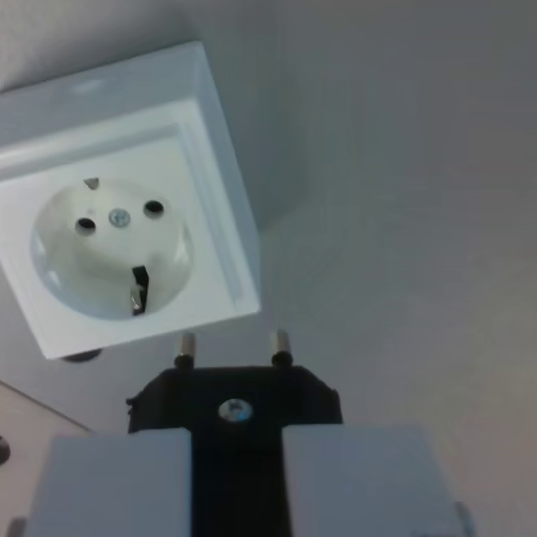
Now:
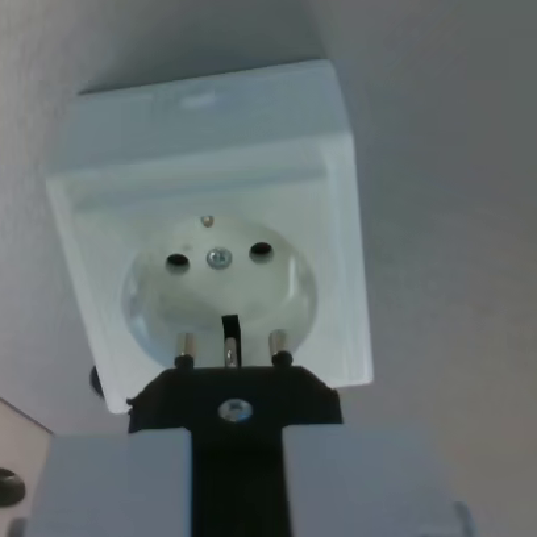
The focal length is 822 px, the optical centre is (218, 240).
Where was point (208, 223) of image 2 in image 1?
[93, 185]
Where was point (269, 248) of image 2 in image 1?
[160, 205]
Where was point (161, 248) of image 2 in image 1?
[68, 214]
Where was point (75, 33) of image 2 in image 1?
out of view
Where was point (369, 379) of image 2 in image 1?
[255, 310]
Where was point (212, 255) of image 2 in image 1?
[114, 216]
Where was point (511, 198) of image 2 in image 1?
[381, 144]
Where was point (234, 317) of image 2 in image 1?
[142, 268]
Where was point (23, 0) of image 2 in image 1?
out of view
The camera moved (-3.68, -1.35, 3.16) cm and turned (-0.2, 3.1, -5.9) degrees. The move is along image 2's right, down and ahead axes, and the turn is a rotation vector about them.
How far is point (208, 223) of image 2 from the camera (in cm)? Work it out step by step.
Match in image 1: (93, 185)
Lens distortion: small
Without the rotation = (93, 185) rotated by (0.2, -3.1, 5.9) degrees = (54, 167)
Parallax in x = 54 - 208 = -154 px
Pixels from centre = 54 - 218 = -164 px
Depth = (focal length · move right - pixels from centre · move ahead) / parallax = (822 · (-3.68) - (-164) · 3.16) / (-154) = (-3024.96 - (-518.24)) / (-154) = -2506.72 / (-154) = 16.3 cm
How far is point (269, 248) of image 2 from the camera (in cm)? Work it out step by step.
Match in image 1: (160, 205)
Lens distortion: small
Without the rotation = (160, 205) rotated by (0.2, -3.1, 5.9) degrees = (119, 194)
Parallax in x = 119 - 269 = -150 px
Pixels from centre = 119 - 218 = -99 px
Depth = (focal length · move right - pixels from centre · move ahead) / parallax = (822 · (-3.68) - (-99) · 3.16) / (-150) = (-3024.96 - (-312.84)) / (-150) = -2712.12 / (-150) = 18.1 cm
